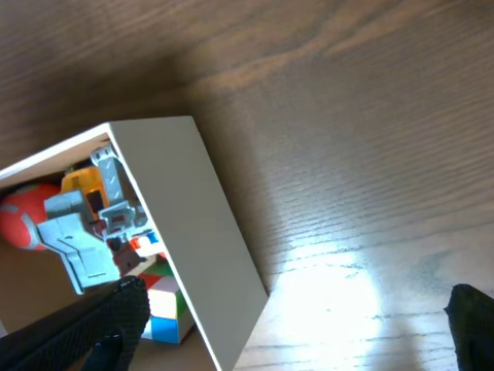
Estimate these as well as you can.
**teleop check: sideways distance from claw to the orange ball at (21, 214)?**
Left by 0.221 m

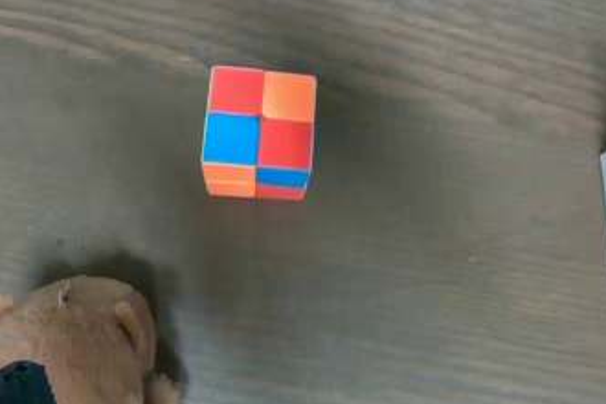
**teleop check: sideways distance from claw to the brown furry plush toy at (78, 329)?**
Left by 0.090 m

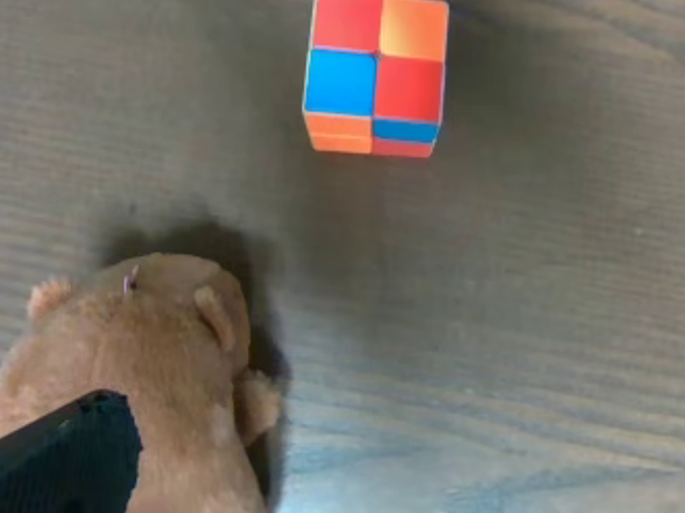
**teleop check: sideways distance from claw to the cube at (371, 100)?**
Left by 0.025 m

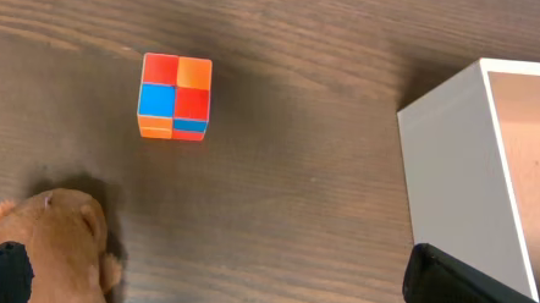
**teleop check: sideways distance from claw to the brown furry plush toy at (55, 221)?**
Left by 0.088 m

